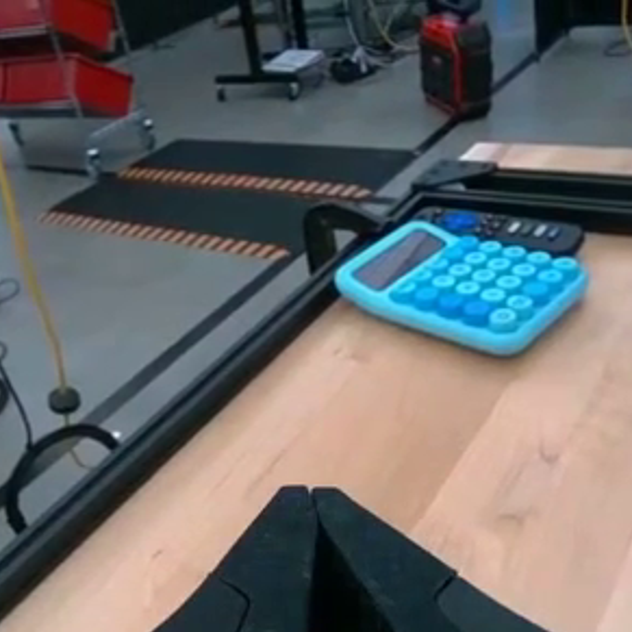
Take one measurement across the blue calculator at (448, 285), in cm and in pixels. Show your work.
True size: about 16.1 cm
Opposite edges: (347, 262), (561, 312)
Size in pixels = sqrt((561 - 347)^2 + (312 - 262)^2) = 220 px
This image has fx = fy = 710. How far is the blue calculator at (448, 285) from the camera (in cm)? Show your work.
Depth = focal length * true size / size in pixels = 710 * 16.1 / 220 = 52.0 cm
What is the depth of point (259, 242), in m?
2.649
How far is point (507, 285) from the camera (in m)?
0.475
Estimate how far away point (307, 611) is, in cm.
6.7
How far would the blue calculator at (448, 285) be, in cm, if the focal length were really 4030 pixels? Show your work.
Depth = focal length * true size / size in pixels = 4030 * 16.1 / 220 = 294.9 cm
